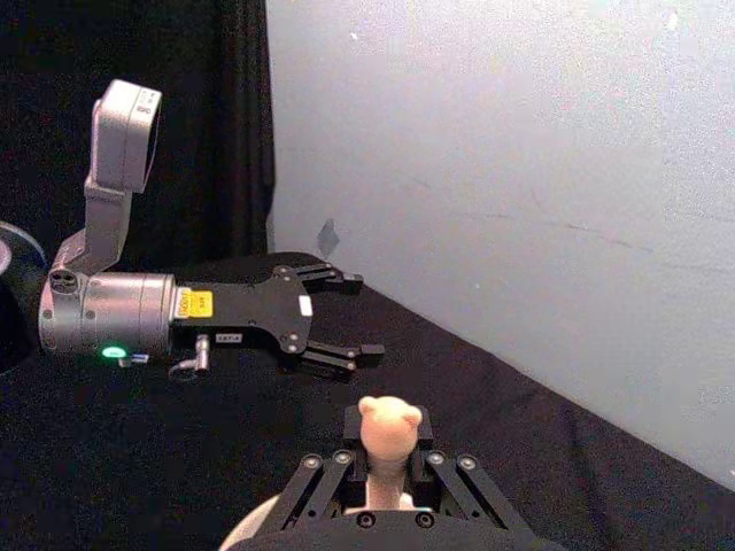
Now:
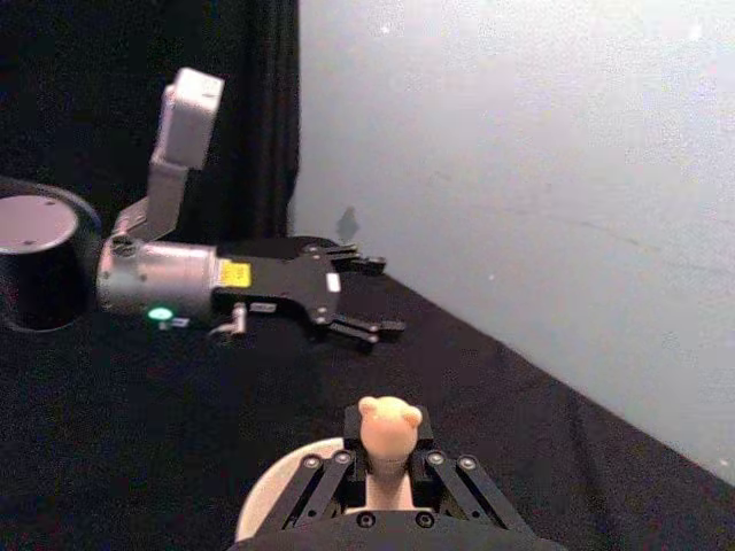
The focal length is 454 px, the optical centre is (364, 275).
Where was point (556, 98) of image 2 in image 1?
[534, 96]
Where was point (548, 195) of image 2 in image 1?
[532, 198]
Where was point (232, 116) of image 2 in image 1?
[203, 130]
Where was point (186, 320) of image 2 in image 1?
[147, 356]
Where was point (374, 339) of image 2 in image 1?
[353, 365]
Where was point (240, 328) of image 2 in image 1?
[203, 364]
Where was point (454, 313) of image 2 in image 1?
[441, 324]
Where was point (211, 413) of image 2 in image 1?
[183, 453]
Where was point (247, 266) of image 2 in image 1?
[209, 294]
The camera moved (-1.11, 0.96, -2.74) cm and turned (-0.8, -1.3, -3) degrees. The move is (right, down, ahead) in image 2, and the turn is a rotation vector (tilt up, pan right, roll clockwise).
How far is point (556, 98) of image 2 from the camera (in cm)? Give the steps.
Match in image 1: (534, 96)
Lens distortion: small
Without the rotation = (534, 96) rotated by (0.8, 1.3, 3) degrees = (556, 97)
Disparity in y = 97 - 98 = -1 px, too small to triangulate
Depth by eye ≈ 48.3 cm
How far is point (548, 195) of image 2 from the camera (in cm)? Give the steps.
Match in image 1: (532, 198)
Lens distortion: small
Without the rotation = (532, 198) rotated by (0.8, 1.3, 3) degrees = (548, 200)
Disparity in y = 200 - 195 = 5 px, too small to triangulate
Depth by eye ≈ 50.7 cm
